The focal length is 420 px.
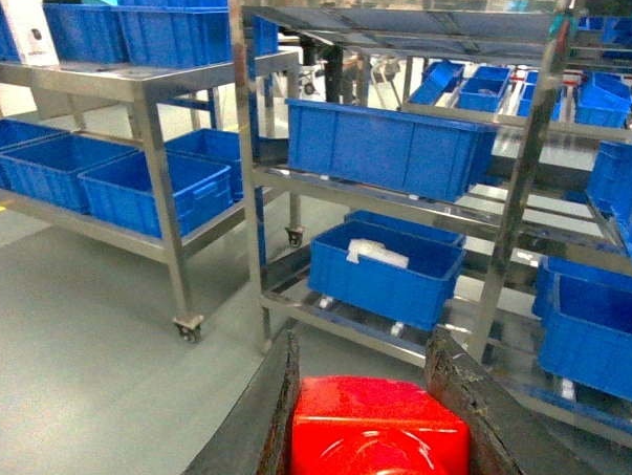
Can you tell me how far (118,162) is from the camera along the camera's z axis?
1.62 metres

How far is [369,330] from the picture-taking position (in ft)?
3.89

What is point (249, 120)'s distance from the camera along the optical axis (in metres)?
1.06

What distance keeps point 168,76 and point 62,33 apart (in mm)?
650

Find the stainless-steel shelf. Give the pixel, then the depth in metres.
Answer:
(528, 167), 0.780 metres

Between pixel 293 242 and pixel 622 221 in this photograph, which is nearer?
pixel 622 221

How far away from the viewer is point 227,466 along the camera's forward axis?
2.41 inches

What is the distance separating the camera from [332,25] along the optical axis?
3.462ft

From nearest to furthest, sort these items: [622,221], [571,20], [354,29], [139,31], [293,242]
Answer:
[571,20] → [622,221] → [354,29] → [139,31] → [293,242]

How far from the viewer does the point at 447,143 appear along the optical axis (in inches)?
35.26

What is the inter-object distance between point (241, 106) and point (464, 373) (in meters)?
1.05

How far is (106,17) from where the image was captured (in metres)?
1.40

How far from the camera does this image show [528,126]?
0.76 metres

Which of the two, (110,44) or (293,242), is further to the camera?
(293,242)

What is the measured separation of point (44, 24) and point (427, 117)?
1275 mm

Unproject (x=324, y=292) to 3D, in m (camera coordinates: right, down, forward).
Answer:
(0.026, 0.173, 1.322)

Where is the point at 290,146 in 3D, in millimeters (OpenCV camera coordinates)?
(-66, -236, 1106)

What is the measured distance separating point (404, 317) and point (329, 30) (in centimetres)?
82.1

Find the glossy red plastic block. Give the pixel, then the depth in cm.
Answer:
[380, 434], 7.2 cm
